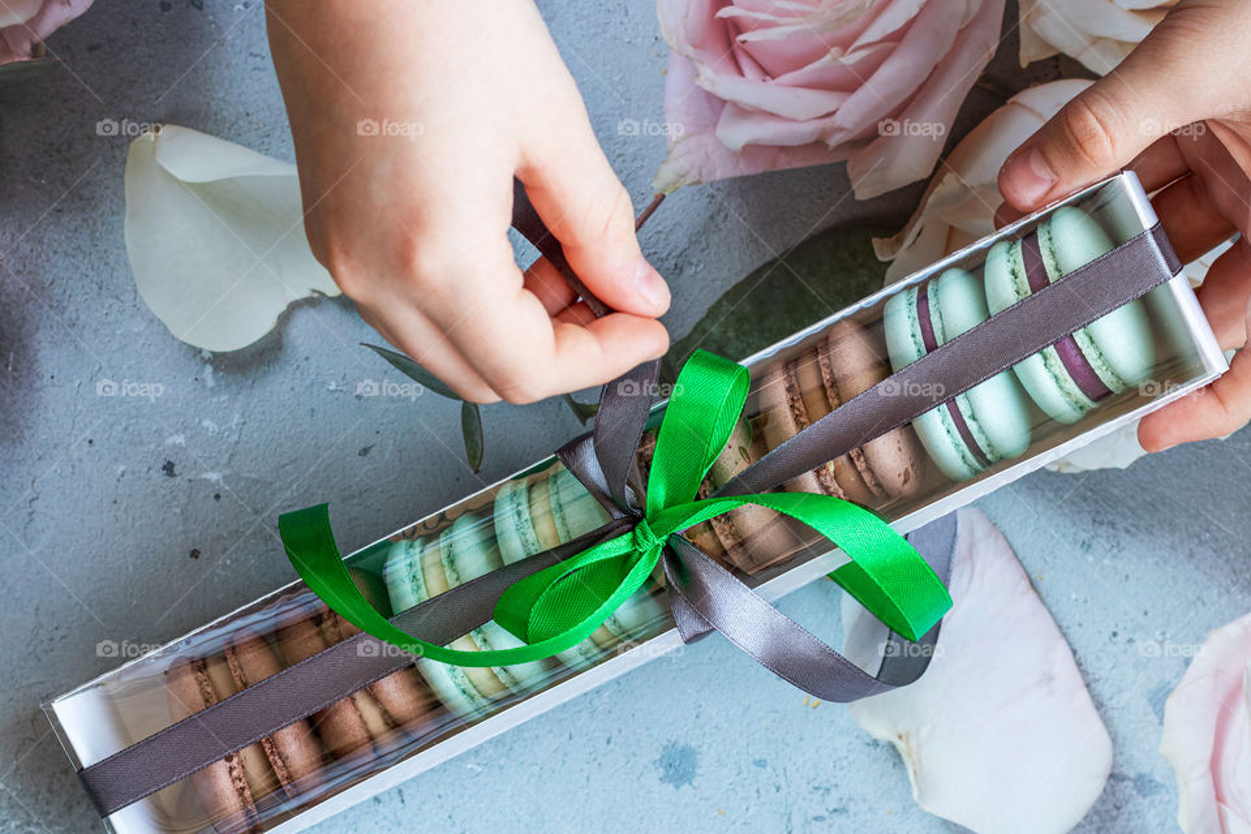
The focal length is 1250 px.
The physical width of the green macaron at (1087, 347) comes out to 4.2 centimetres.
Side to side, the width of the brown chocolate macaron at (822, 396) is about 4.0 centimetres.
The green ribbon at (639, 549) lies at roughly 29.5 centimetres from the camera.
The longest measurement of the macaron at (974, 409) is around 4.5 centimetres.
